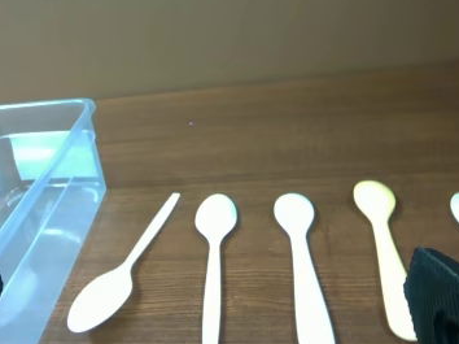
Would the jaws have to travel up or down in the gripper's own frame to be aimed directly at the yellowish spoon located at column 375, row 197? The gripper should go down.
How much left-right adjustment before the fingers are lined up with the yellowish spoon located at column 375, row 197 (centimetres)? 14.9 centimetres right, more or less.
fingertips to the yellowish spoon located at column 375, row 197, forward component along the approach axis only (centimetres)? 23.1 centimetres.
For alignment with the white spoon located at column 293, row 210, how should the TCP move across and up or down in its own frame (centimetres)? Shift 7.9 centimetres right and 16.2 centimetres down.
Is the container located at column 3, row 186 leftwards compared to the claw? yes
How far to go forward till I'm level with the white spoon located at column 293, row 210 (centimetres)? About 22.9 centimetres.
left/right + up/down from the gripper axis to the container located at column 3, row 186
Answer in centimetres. It's 22.1 centimetres left and 19.4 centimetres down in the gripper's frame.
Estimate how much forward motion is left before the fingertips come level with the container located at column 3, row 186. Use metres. 0.310 metres forward.
